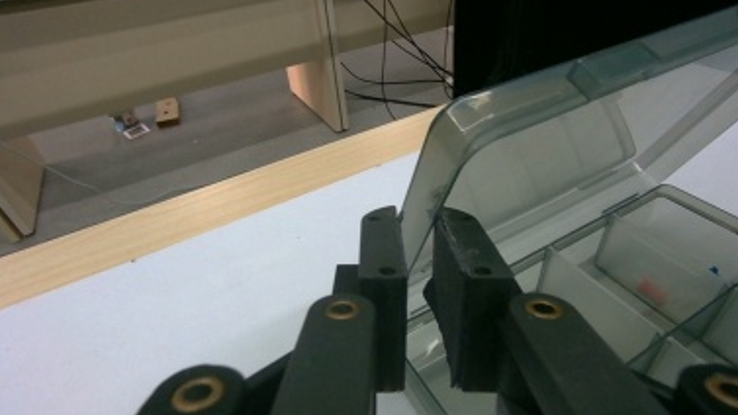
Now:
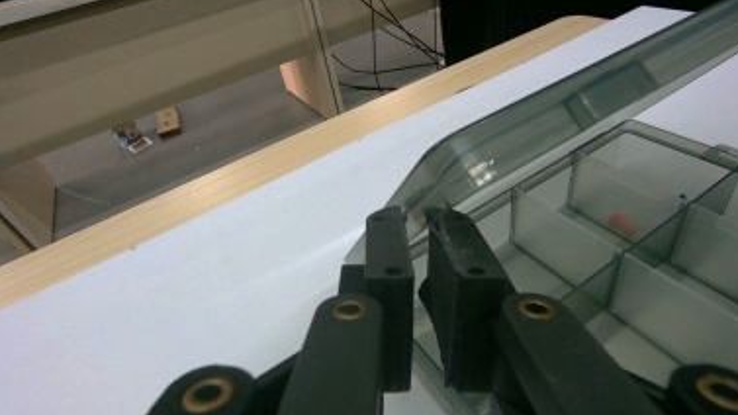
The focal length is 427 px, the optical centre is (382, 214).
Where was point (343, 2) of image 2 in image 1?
[358, 12]
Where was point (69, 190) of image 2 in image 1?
[59, 172]
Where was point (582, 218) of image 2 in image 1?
[608, 280]
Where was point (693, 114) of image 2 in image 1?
[719, 178]
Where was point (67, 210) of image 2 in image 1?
[54, 191]
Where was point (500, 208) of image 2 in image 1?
[531, 266]
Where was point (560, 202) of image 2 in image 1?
[585, 258]
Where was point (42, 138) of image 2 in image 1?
[37, 116]
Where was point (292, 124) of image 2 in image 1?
[293, 126]
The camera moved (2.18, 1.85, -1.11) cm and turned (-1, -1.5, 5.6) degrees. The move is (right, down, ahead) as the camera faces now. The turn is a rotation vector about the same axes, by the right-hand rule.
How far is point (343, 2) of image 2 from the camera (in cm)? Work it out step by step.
Match in image 1: (358, 12)
Lens distortion: small
Corrected for the turn = (358, 12) rotated by (1, 1.5, -5.6) degrees = (349, 6)
Shift in x = 349 - 343 = 6 px, too small to triangulate
Depth by eye ≈ 159.5 cm
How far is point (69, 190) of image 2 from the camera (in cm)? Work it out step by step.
Match in image 1: (59, 172)
Lens distortion: small
Corrected for the turn = (59, 172) rotated by (1, 1.5, -5.6) degrees = (73, 196)
Shift in y = 196 - 190 = 6 px, too small to triangulate
Depth by eye ≈ 179.6 cm
